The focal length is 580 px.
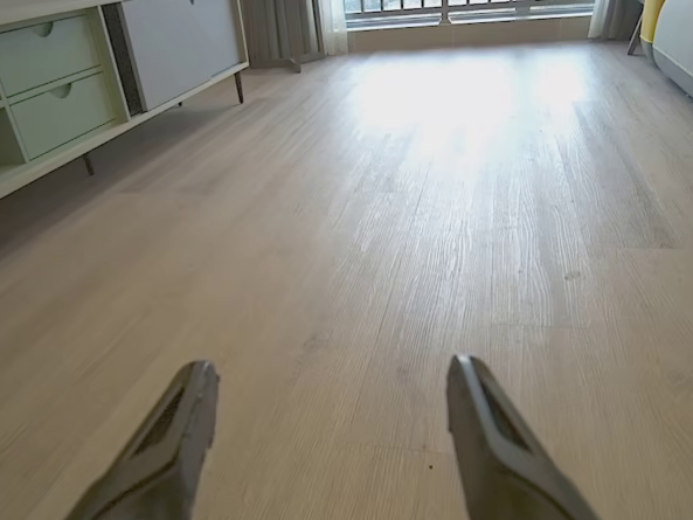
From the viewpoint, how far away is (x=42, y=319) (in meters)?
1.124

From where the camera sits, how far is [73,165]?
81.07 inches

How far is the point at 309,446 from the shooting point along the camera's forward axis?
764 millimetres

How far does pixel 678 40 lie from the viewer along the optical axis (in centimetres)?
204.0

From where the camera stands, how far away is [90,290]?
3.983ft

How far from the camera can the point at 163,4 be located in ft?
6.304

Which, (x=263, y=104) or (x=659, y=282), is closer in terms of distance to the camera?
(x=659, y=282)

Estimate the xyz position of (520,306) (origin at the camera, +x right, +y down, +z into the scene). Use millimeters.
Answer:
(303, 83, 1013)

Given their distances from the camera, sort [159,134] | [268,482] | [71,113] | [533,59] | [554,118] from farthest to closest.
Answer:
[533,59] → [159,134] → [554,118] → [71,113] → [268,482]

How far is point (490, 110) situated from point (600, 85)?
49.6cm

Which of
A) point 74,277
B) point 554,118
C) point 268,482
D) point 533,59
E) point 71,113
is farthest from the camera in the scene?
point 533,59

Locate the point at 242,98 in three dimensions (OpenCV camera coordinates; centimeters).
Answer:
(-48.4, -74.7, 269.2)

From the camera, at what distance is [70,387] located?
92.1cm

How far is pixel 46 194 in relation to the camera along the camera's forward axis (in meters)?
1.803

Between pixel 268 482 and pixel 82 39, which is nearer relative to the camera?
pixel 268 482

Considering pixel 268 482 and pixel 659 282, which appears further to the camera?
pixel 659 282

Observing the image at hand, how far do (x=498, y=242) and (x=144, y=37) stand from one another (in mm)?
1315

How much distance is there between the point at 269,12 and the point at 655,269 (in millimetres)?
2825

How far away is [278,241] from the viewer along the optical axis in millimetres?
1341

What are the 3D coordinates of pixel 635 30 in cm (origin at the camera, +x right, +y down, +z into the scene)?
(147.5, -117.0, 302.1)

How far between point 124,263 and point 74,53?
672 millimetres

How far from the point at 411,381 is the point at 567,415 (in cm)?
21.7

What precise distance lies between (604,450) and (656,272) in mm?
478
